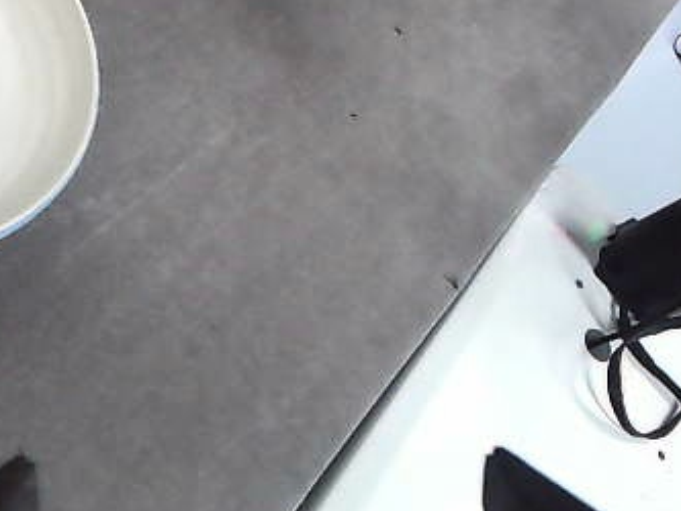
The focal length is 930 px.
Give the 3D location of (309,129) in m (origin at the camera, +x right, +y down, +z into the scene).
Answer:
(-0.016, -0.066, 0.486)

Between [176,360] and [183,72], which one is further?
[183,72]

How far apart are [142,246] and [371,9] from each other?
0.231 meters

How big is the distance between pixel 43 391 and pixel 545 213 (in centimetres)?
33.1

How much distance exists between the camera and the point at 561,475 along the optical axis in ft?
1.622

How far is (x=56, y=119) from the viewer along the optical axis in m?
0.388

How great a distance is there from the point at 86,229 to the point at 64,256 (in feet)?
0.056

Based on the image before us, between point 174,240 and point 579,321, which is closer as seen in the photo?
point 174,240

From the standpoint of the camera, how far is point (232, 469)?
387mm

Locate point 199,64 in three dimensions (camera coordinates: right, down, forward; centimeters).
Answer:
(-7.0, -9.6, 45.9)

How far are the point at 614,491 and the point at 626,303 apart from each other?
0.363ft

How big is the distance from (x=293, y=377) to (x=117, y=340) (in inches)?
3.37

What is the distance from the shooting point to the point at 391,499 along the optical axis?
428 millimetres

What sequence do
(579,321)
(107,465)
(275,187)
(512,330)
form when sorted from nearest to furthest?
(107,465) < (275,187) < (512,330) < (579,321)

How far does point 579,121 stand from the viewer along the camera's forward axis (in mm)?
630

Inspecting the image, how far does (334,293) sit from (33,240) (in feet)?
0.492

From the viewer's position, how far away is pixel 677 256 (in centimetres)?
52.2

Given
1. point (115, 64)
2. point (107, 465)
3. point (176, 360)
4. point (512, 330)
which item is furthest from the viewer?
point (512, 330)

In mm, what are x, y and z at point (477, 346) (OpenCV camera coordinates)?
(72, 48, 497)

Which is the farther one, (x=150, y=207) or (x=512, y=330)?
(x=512, y=330)

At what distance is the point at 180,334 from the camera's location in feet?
1.304

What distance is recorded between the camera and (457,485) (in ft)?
1.485

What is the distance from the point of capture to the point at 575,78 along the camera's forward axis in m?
0.648
